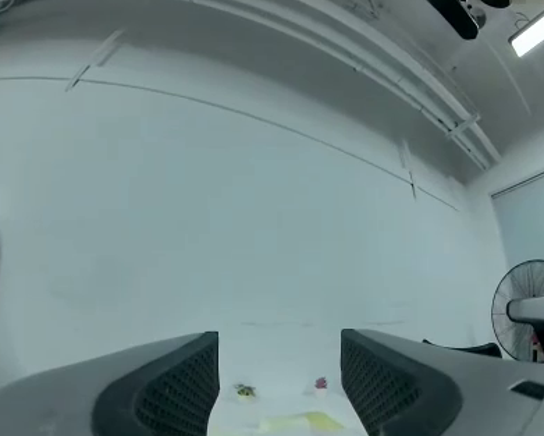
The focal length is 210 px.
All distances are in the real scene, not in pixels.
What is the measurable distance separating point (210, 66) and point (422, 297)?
2101 mm

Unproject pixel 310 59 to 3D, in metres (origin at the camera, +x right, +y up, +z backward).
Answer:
(0.359, 1.525, -1.737)

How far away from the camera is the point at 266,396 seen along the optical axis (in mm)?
673

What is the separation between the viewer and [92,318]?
1.883ft

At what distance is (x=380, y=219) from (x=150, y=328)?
1.34 metres

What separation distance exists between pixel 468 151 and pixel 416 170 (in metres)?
0.81

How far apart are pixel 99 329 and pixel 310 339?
841 millimetres

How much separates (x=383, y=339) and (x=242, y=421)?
2.983 ft

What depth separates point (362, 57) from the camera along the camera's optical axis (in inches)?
48.27

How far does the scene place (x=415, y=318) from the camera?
3.523 ft

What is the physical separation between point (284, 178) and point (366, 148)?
825mm

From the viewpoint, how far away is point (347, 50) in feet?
3.97

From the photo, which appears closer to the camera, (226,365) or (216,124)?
(226,365)

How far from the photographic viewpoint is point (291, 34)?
1.16 m

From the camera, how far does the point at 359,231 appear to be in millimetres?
1145

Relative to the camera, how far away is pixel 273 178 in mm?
1062

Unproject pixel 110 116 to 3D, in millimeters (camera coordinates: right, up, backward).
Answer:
(-811, 519, -863)

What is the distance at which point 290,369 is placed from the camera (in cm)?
74.7

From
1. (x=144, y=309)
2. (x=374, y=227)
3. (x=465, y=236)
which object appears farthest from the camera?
(x=465, y=236)

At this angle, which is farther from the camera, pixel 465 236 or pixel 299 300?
pixel 465 236

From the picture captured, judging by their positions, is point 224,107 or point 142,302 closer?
point 142,302

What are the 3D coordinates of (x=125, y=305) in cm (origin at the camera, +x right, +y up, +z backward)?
(-53.1, -31.0, -63.7)

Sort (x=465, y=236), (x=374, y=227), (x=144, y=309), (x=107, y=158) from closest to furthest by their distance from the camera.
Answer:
(x=144, y=309) → (x=107, y=158) → (x=374, y=227) → (x=465, y=236)
